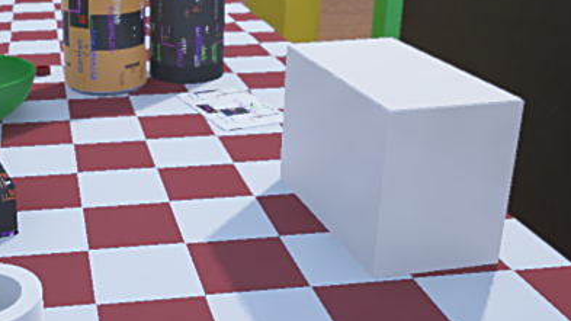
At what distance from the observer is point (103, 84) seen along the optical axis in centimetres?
58.9

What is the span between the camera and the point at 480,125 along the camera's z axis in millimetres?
361

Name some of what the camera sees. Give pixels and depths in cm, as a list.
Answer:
- bottle (186, 5): 61.0 cm
- card (233, 108): 58.2 cm

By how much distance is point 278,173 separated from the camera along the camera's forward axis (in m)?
0.477

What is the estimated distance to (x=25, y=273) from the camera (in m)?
0.316

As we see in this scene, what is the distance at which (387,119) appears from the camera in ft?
1.129

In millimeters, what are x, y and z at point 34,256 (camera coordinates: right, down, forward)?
(-119, 46, 367)

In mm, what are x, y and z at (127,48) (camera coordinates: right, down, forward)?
(-119, -85, 587)

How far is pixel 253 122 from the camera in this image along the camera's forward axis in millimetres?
555

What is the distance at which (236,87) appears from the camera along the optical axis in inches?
24.75

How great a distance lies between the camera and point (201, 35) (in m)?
0.623
